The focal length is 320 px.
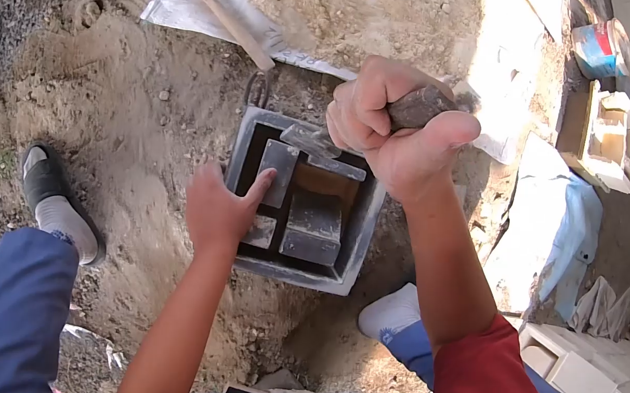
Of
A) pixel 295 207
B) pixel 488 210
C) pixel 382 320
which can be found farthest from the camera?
pixel 488 210

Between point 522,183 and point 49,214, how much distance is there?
41.57 inches

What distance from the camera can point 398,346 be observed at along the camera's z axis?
539 mm

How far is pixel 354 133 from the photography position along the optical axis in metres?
0.195

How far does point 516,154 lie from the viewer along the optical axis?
70.5 cm

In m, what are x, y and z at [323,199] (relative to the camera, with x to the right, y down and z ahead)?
(0.015, 0.004, 0.553)

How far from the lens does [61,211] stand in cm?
43.7

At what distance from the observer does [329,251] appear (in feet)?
1.629

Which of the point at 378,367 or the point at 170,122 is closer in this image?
the point at 170,122

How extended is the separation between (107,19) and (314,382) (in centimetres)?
92.3

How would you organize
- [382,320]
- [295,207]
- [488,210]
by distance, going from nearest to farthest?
[295,207], [382,320], [488,210]

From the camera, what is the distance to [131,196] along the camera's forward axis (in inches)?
21.42

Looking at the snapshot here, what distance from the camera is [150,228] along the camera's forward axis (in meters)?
0.564

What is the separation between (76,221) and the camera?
1.521 feet

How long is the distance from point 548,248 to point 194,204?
3.094ft

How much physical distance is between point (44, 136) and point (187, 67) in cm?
33.5

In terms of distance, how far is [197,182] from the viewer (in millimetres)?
447

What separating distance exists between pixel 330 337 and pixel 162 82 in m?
0.642

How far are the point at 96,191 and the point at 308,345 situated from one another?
0.560 m

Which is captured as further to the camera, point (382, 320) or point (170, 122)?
point (382, 320)

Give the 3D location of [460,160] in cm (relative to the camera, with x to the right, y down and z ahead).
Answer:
(32.9, -8.2, 66.9)

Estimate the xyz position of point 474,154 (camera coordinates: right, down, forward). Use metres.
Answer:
(0.369, -0.097, 0.669)
